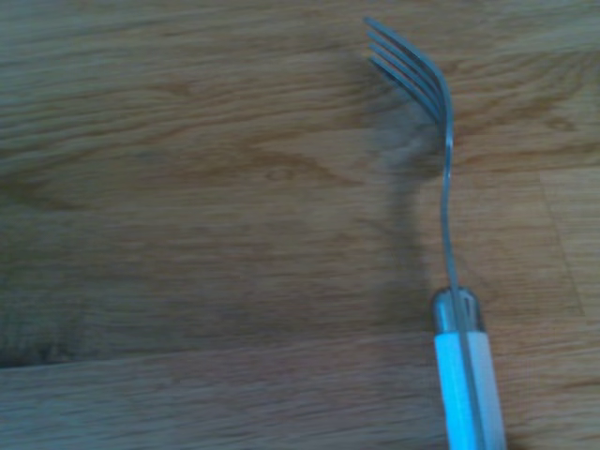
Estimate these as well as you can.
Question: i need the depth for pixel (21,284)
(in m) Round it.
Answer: 0.18m

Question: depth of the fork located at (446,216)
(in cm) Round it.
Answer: 18cm

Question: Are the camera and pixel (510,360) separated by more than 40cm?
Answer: No

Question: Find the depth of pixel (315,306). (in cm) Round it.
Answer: 17cm

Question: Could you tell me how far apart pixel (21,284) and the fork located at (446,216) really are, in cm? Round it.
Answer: 14cm

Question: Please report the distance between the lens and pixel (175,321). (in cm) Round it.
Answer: 17cm

